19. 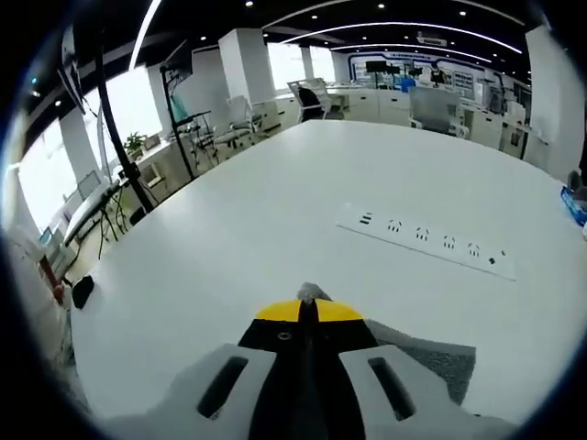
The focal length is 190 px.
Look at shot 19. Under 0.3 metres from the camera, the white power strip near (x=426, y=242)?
yes
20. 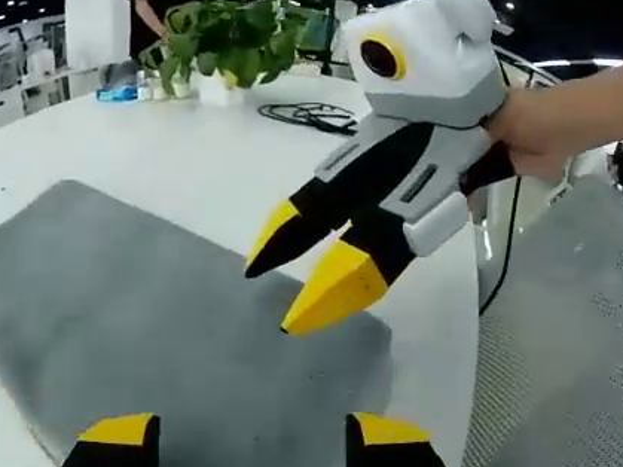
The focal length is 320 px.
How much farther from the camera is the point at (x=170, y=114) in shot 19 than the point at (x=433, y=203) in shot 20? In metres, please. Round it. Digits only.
1.0
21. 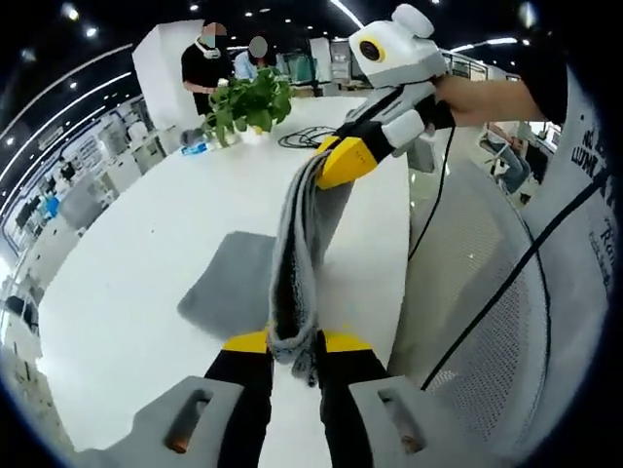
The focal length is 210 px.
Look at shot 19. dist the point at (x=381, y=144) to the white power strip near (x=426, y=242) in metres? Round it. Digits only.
0.4
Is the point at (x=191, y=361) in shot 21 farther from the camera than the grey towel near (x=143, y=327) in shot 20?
yes
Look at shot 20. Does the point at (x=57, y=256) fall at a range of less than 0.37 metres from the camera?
yes
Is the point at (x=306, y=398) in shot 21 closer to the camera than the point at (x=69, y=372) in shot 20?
no
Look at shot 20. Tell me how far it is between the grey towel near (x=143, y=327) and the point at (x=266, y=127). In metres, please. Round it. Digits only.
0.5
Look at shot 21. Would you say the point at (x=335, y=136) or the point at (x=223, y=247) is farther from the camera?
point at (x=223, y=247)
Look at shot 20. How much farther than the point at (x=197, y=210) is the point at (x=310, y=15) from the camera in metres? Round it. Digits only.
1.2
